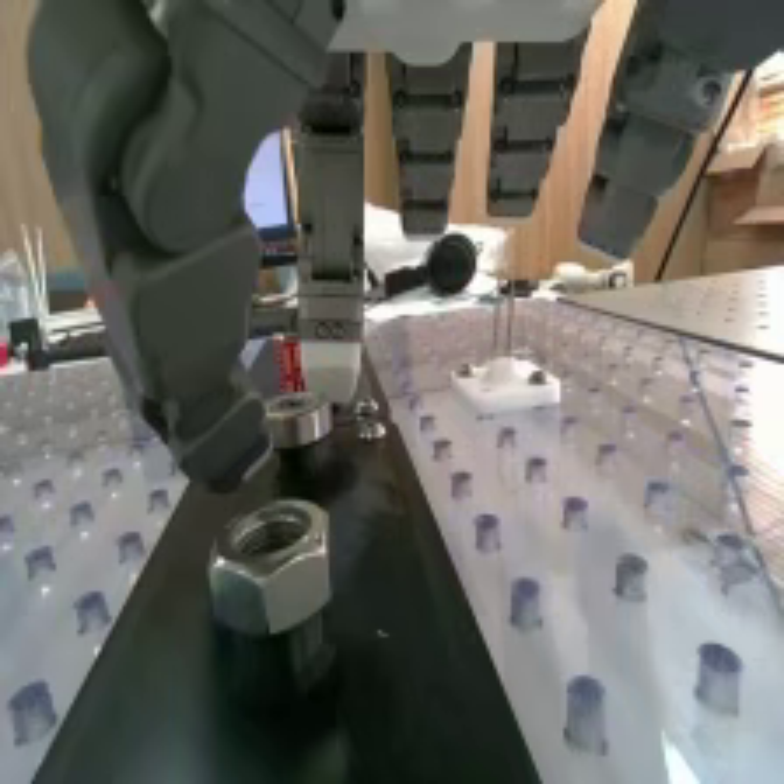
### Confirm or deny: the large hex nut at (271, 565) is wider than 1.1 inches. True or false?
false

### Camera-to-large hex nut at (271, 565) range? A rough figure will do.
3 inches

